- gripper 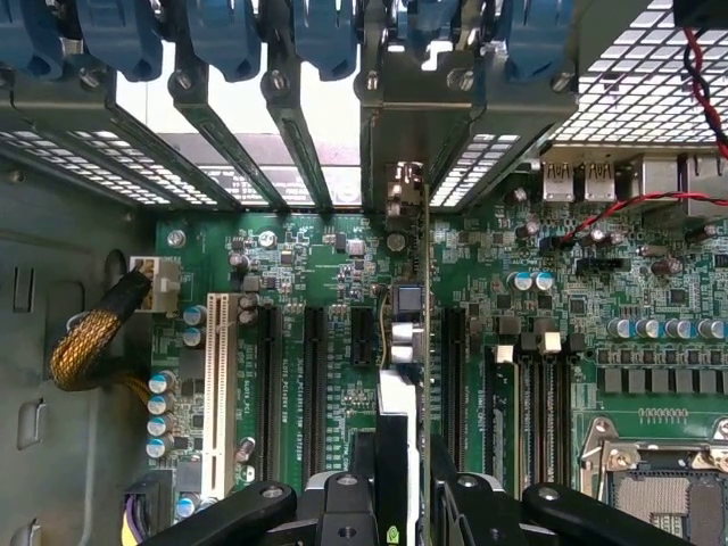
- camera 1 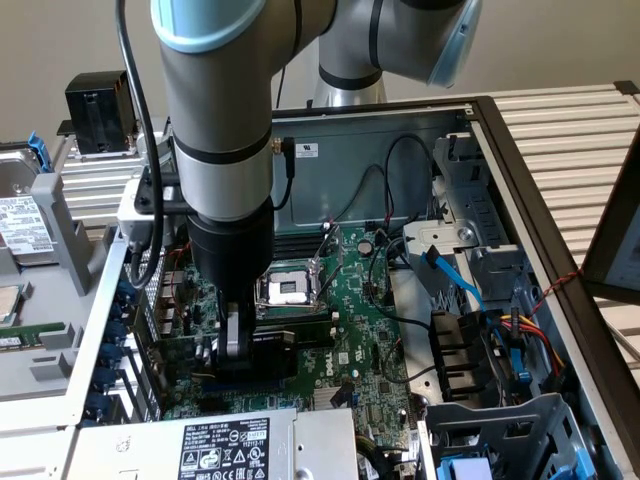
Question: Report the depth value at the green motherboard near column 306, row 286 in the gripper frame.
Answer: Roughly 8.0in from the viewpoint.

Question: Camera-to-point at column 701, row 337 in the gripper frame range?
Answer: 7.9in, roughly.

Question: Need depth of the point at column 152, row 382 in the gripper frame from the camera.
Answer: It's 7.6in away.

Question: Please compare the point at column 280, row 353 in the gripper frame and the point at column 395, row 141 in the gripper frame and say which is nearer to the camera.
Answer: The point at column 395, row 141 in the gripper frame is nearer.

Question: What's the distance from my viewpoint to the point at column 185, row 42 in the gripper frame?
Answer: About 3.7in from the camera.

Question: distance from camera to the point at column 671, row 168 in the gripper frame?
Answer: 7.0in.

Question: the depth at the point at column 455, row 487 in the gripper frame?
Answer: Its depth is about 3.8in.

